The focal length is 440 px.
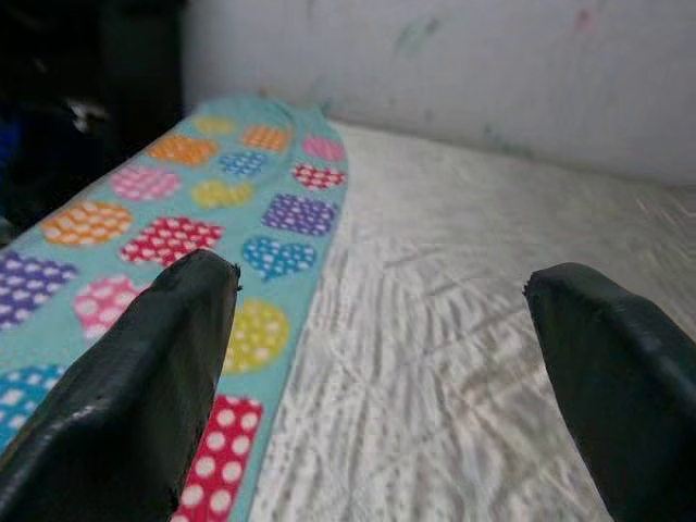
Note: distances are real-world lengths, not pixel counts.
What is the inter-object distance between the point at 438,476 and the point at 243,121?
99.3 centimetres

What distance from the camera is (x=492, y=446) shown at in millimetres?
507

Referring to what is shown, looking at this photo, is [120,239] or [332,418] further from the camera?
[120,239]

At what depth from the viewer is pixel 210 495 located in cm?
42.3

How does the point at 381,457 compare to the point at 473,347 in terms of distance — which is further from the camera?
the point at 473,347

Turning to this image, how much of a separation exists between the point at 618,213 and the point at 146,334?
125.6 centimetres

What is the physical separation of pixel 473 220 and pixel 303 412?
60.5cm

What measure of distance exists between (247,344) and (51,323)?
24.8cm

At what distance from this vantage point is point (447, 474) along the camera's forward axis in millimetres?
473

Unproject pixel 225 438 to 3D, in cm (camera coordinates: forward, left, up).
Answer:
(47.0, 13.0, -19.0)

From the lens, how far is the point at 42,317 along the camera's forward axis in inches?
22.46

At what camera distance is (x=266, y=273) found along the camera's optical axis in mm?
702

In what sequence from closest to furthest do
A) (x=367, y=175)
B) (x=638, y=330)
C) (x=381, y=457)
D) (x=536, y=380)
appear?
1. (x=638, y=330)
2. (x=381, y=457)
3. (x=536, y=380)
4. (x=367, y=175)

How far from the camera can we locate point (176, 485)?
72mm

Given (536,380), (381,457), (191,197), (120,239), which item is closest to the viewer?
(381,457)

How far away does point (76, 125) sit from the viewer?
44.45 inches

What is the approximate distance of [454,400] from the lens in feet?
1.816

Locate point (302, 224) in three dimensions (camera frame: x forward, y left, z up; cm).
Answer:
(83.4, 8.6, 6.5)

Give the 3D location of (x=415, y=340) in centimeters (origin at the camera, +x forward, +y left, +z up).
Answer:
(62.8, -9.5, -11.5)

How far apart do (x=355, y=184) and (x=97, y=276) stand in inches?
21.99

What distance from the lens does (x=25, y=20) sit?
98.1cm

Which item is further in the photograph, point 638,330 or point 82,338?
point 82,338
